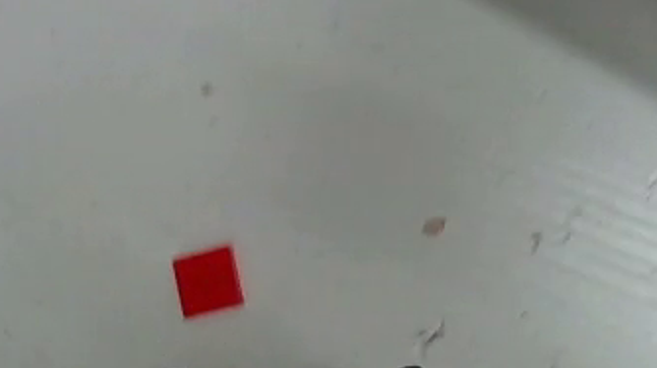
[request] Measure the width of the tiny red brick @ column 207, row 278 from the image. [cm]
[reply] 1.6 cm
[request] How far from the camera would you say the tiny red brick @ column 207, row 278 is, in cm?
[reply] 20.1 cm
